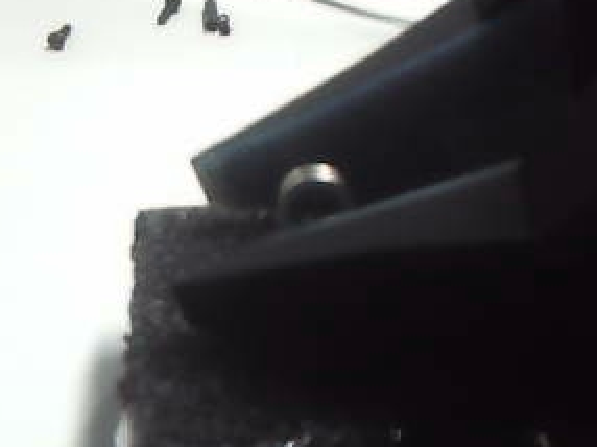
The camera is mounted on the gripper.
Can you see whether pixel column 134, row 184 or pixel column 261, row 214 is farther from the camera?
Probably pixel column 134, row 184.
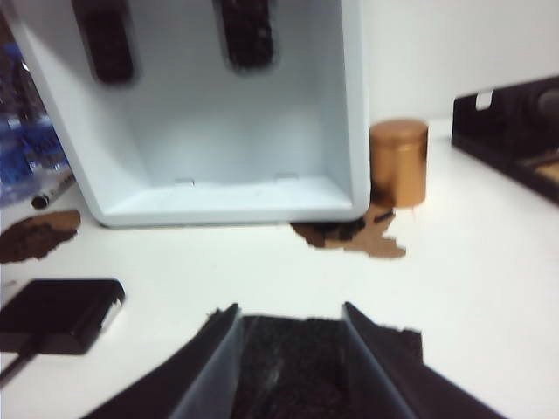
Can you see whether the copper-coloured cylinder at column 398, row 163 or pixel column 196, row 367 is farther from the camera?
Probably the copper-coloured cylinder at column 398, row 163.
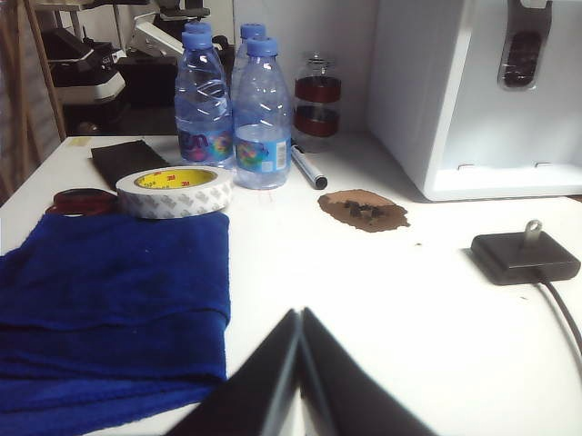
Can you see whether the box at column 525, row 259 or the dark blue cloth at column 109, row 309 is farther from the camera?
Probably the box.
